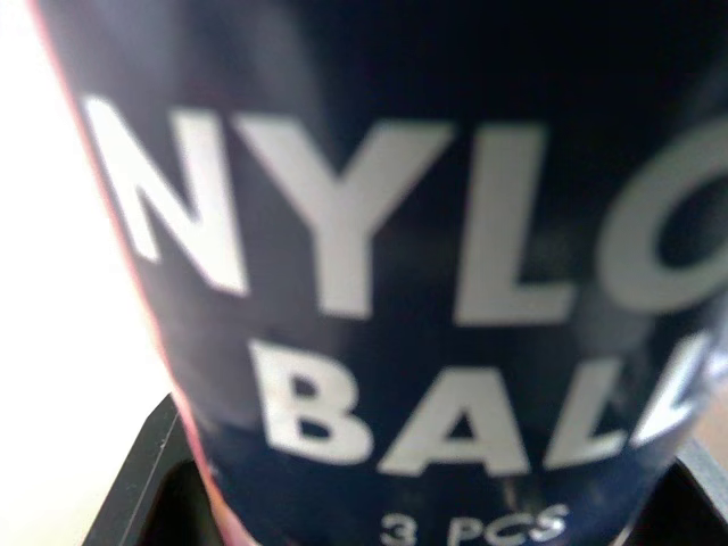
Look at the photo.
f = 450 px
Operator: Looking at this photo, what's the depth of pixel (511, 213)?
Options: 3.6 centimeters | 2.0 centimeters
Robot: 3.6 centimeters
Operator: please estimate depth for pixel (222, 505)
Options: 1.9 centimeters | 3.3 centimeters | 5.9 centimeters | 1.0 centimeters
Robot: 5.9 centimeters
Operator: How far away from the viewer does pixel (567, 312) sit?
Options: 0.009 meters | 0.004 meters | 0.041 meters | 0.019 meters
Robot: 0.041 meters
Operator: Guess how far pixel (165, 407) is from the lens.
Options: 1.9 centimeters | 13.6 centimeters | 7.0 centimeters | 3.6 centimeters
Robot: 7.0 centimeters
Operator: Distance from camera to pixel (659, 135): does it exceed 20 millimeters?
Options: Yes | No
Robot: Yes
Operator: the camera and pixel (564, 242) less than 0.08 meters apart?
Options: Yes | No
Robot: Yes
